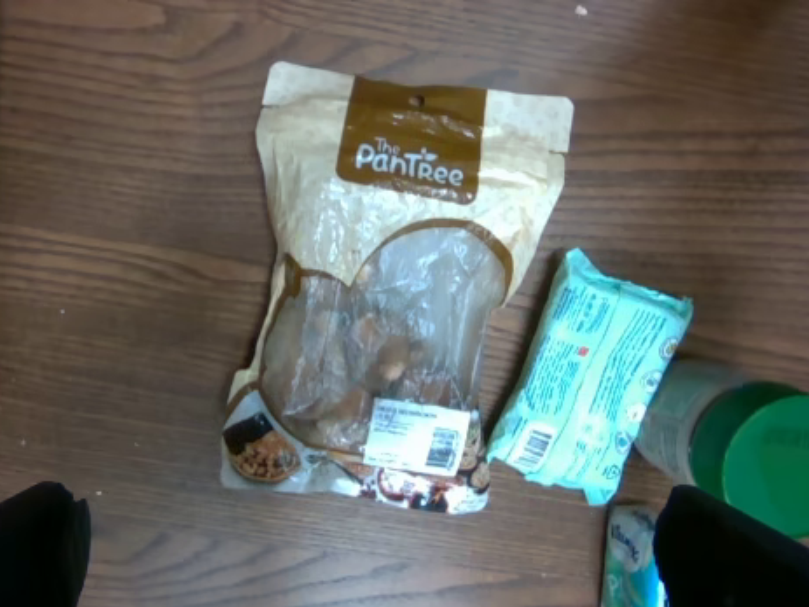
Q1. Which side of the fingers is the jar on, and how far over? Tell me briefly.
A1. 16.9cm right or so.

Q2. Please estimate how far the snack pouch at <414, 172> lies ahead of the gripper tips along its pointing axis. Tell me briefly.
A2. Still 21.0cm.

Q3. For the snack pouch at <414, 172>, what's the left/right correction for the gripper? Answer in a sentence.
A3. It's 3.0cm right.

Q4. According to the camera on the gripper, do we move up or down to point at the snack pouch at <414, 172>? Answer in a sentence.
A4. The answer is up.

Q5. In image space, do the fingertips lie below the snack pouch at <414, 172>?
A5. Yes.

